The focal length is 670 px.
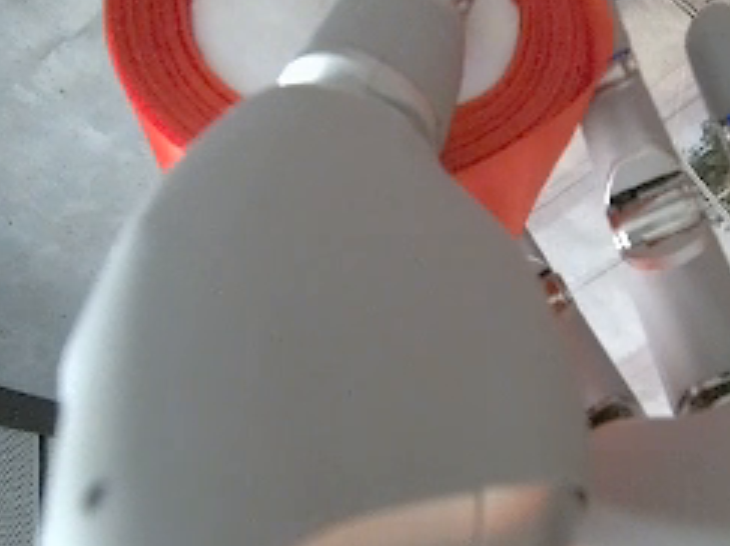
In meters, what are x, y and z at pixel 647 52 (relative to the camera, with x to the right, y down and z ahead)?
(0.296, -0.212, 0.655)

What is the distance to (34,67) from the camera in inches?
39.15

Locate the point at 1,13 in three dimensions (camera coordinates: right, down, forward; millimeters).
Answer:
(-449, -304, 933)

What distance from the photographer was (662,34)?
0.653 meters

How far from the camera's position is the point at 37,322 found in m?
1.362

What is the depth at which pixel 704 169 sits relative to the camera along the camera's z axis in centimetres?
57.1

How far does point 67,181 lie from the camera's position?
3.753 ft

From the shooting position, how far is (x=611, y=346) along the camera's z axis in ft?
1.825

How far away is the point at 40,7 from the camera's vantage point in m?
0.937

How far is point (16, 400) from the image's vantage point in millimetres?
1470

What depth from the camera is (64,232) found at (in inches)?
48.05
